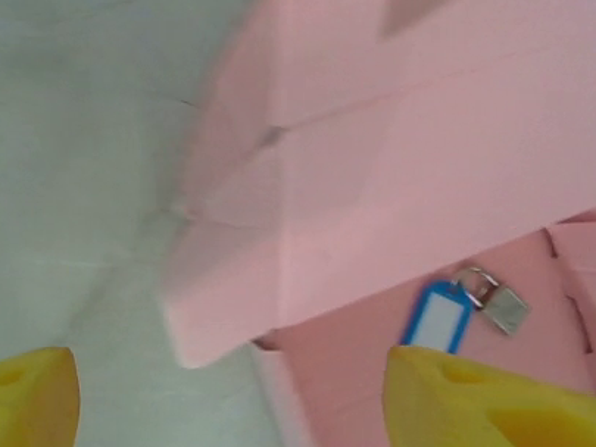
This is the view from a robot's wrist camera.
**Question:** When listing objects in order starting from the image's right edge, does the glossy blue plastic key tag at (x=442, y=313) come after or before the gripper?
**Answer:** before

**Question:** If the gripper moved sideways into the glossy blue plastic key tag at (x=442, y=313), which side of the gripper, left or right, would trail behind the contact, as the camera sees it?
**Answer:** left

